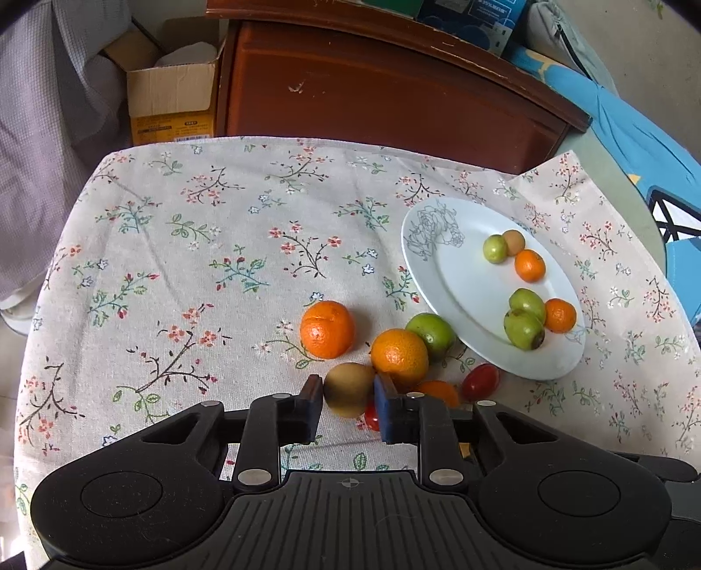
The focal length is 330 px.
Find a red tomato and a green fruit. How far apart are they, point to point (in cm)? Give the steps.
Red tomato: pixel (480, 382), depth ≈ 19.5 cm
Green fruit: pixel (431, 336), depth ≈ 19.5 cm
Offset across the image ≈ 4.6 cm
Depth offset = 19.5 - 19.5 = 0.0 cm
Straight-line distance = √(offset across the image² + depth offset²) = √(4.6² + 0.0²) = 4.6 cm
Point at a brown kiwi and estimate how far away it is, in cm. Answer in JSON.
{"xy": [348, 389], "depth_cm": 15.1}
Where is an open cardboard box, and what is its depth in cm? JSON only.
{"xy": [175, 101], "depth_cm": 32.8}
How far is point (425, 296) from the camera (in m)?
0.222
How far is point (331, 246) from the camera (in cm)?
24.7
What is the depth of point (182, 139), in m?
0.389
